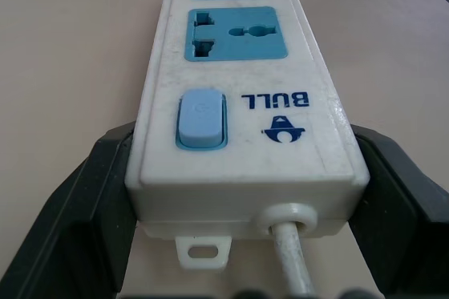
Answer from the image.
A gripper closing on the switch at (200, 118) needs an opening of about 0.4 in.
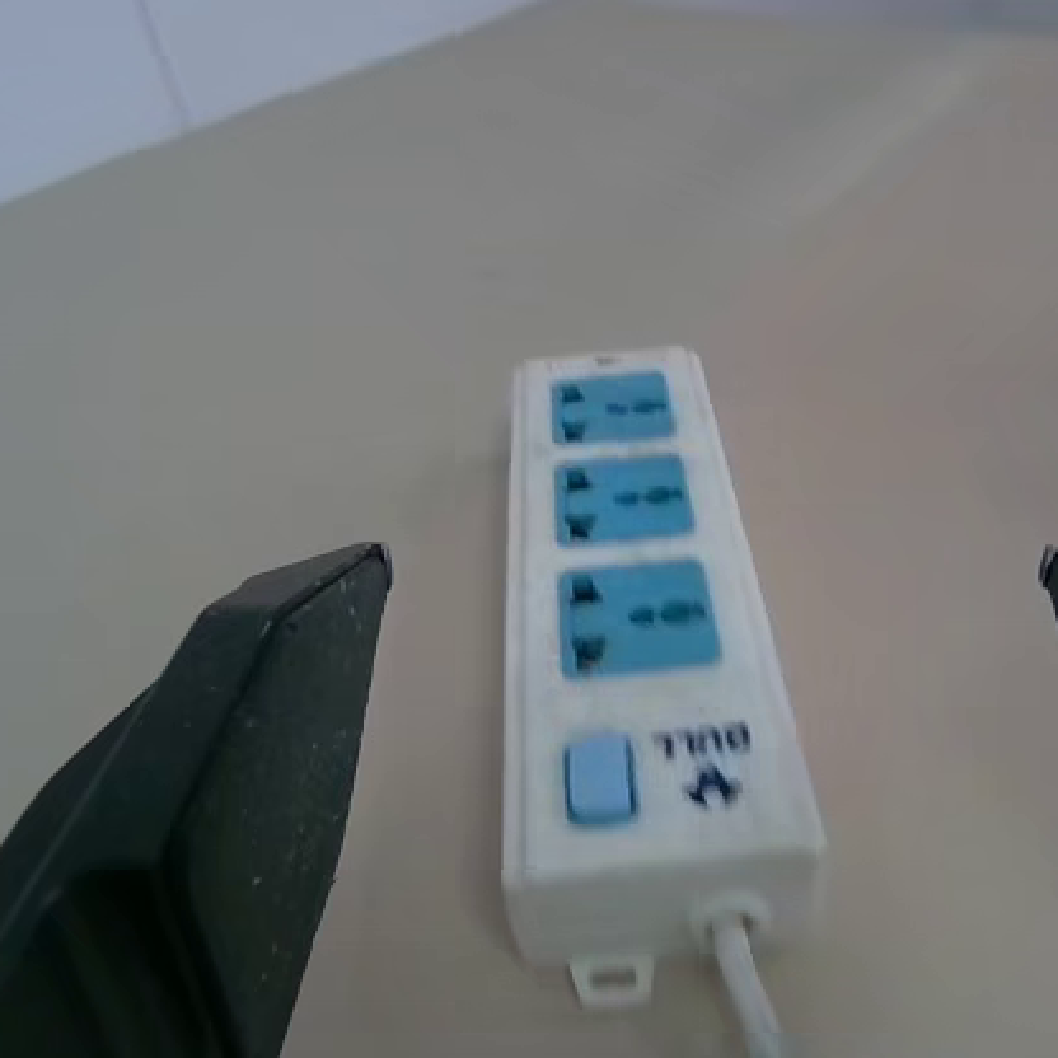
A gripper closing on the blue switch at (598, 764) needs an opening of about 0.5 in.
